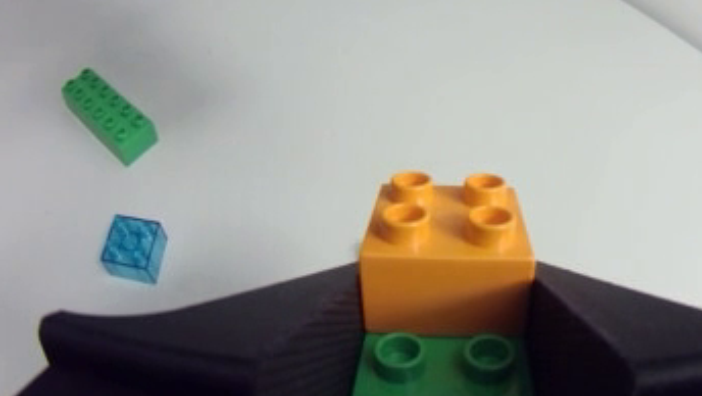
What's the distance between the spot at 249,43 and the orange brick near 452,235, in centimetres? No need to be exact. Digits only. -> 34
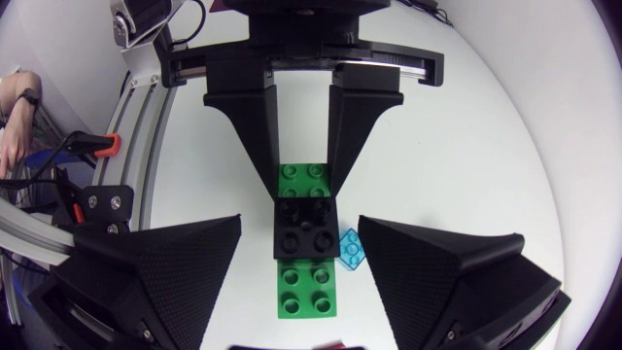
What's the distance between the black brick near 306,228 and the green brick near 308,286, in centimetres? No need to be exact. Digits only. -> 3
